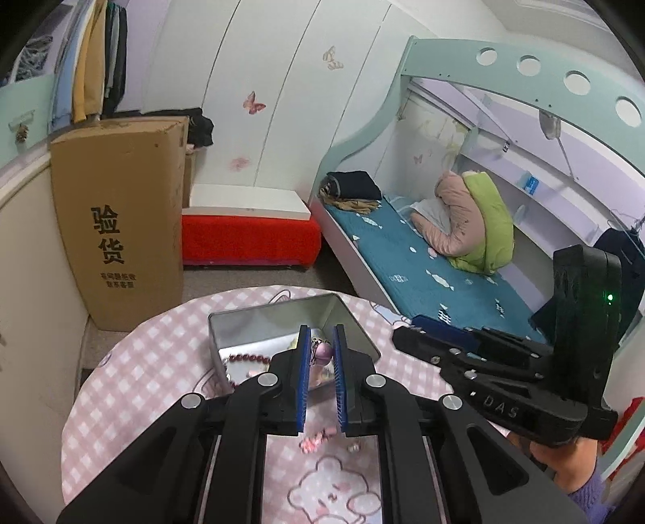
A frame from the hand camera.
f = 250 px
Operator: Give me the range from the camera to the spot at x=433, y=125.
Robot: I'd say 1.50m.
Operator: What's the 3D distance the spot at x=243, y=375 to the spot at x=333, y=198?
Robot: Just about 1.29m.
Operator: Distance of the spot at x=333, y=198 from camera < 0.6m? Reply YES or NO.
Robot: NO
Operator: Could you check which is nearer to the camera, the spot at x=429, y=90 or the spot at x=301, y=81?
Robot: The spot at x=301, y=81 sits closer.
Operator: Is the separation between the spot at x=285, y=129 and the camera under 2m? Reply YES or NO.
Robot: YES
Operator: Distance of the spot at x=243, y=375 from the lens?
Robot: I'd estimate 0.23m.
